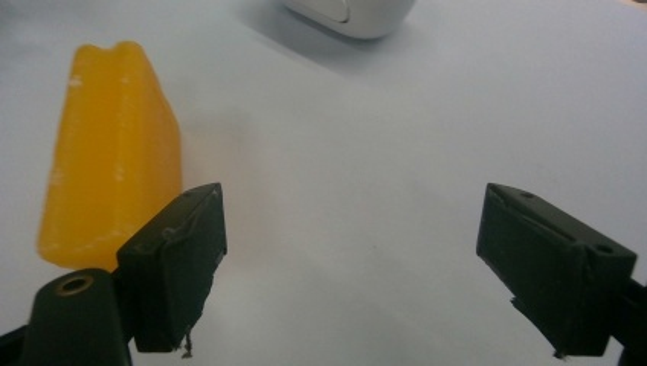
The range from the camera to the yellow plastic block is 11.9 centimetres.
